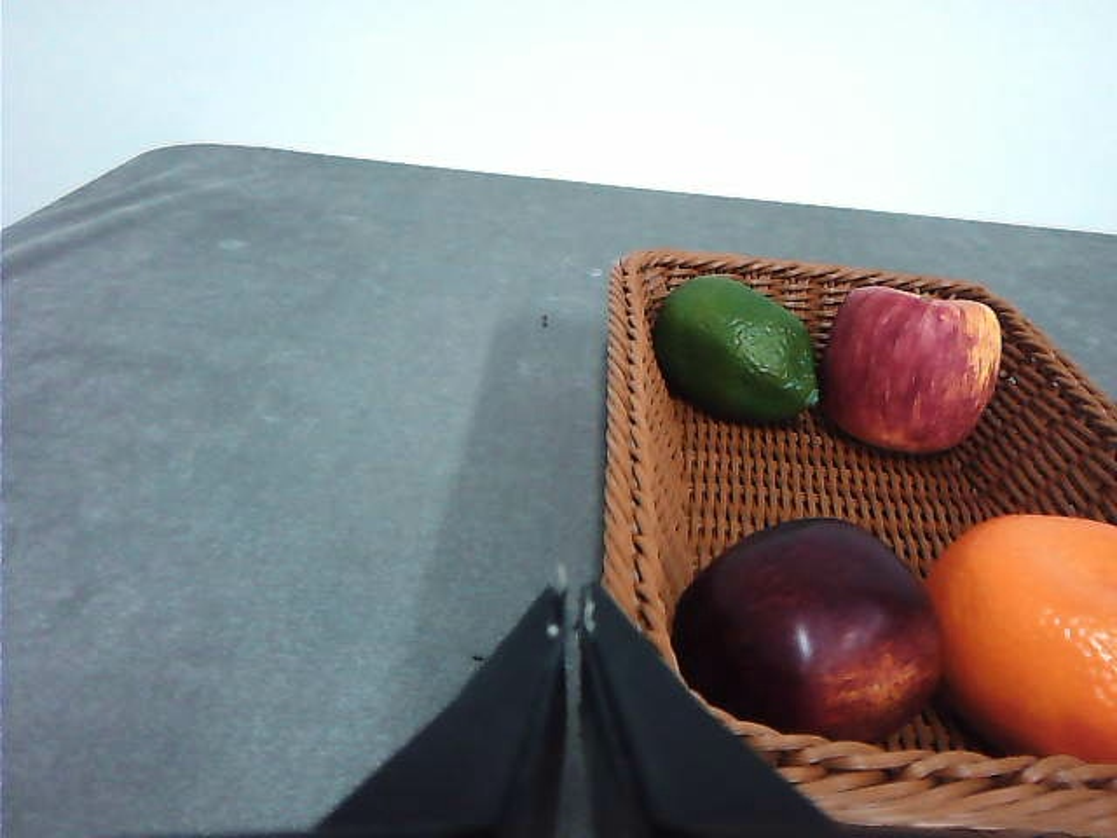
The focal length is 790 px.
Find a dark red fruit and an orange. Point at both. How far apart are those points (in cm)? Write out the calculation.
Dark red fruit: at (807, 625), depth ≈ 19.6 cm
Orange: at (1030, 629), depth ≈ 20.5 cm
Difference in the image plane ≈ 6.0 cm
Depth difference = 20.5 − 19.6 = 0.9 cm
Total distance = √(difference in the image plane² + depth difference²) = √(6.0² + 0.9²) = 6.1 cm
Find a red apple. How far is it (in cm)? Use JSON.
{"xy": [910, 367], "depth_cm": 32.4}
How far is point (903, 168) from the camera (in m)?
0.69
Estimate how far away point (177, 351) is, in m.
0.40
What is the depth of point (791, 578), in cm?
20.4
